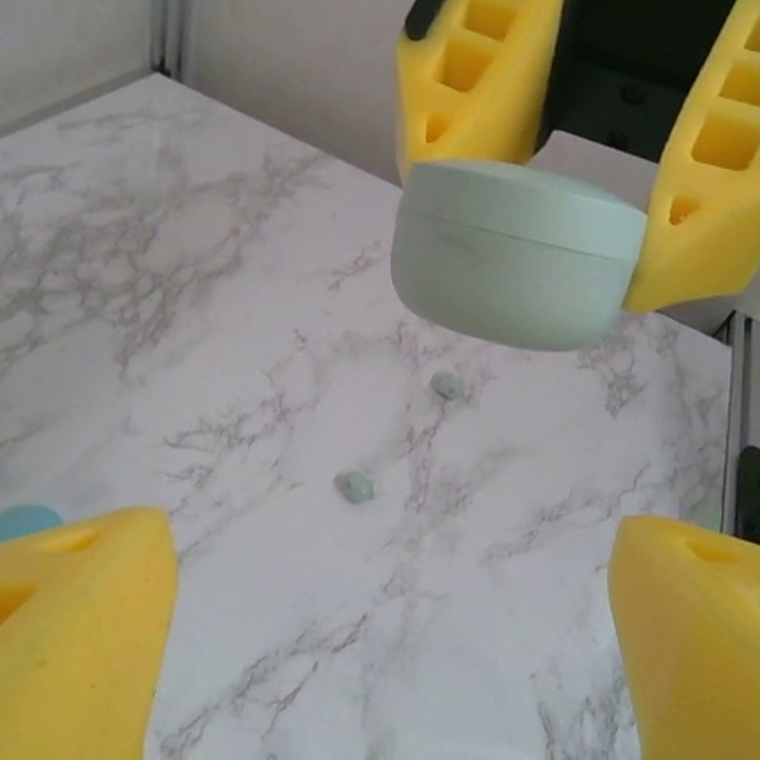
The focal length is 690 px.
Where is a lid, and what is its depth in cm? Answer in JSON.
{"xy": [528, 204], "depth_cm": 9.5}
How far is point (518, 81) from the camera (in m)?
0.144
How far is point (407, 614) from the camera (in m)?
0.402
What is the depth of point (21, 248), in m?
0.535
